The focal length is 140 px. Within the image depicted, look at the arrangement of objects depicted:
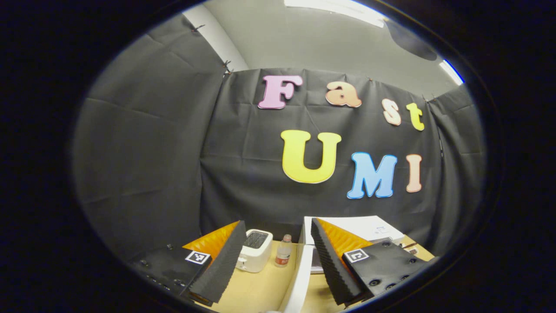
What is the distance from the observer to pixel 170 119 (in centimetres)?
56.6

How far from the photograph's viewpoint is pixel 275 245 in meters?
0.657

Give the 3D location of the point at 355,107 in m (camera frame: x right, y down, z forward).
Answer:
(0.541, -0.405, 0.797)

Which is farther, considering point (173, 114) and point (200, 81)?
point (200, 81)

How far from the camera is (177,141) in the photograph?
0.630 metres

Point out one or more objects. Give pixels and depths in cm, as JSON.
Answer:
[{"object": "toaster", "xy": [256, 249], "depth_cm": 42.6}, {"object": "small bottle", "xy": [283, 256], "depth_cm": 44.3}]

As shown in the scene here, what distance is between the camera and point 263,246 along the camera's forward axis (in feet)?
1.505

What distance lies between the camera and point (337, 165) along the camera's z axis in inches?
29.75

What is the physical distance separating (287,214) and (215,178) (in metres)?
0.498

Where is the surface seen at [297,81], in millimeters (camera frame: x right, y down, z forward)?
(149, -671, 897)

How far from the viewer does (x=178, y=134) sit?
2.071 ft

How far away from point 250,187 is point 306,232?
16.59 inches

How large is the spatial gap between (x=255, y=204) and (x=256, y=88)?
920 mm

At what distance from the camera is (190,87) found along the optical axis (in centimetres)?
65.7

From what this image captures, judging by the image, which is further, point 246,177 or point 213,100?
point 213,100

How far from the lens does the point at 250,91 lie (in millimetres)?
907

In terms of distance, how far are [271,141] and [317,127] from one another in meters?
0.304
